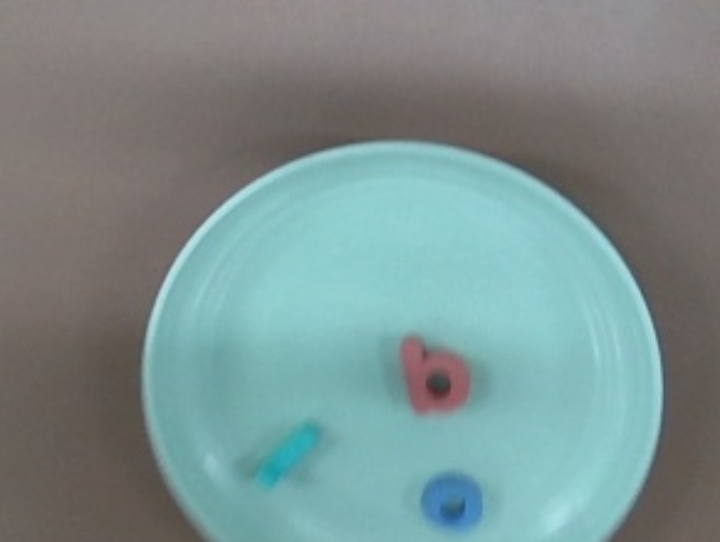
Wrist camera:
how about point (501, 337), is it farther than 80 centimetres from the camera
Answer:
Nope
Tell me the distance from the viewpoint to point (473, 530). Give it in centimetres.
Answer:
Approx. 39.8 centimetres
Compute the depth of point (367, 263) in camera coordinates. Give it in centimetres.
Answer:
Approx. 37.3 centimetres
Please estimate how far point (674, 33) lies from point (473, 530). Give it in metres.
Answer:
Approx. 0.209 metres
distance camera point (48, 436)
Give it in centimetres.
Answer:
Approx. 41.2 centimetres
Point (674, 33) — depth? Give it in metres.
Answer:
Approx. 0.345 metres
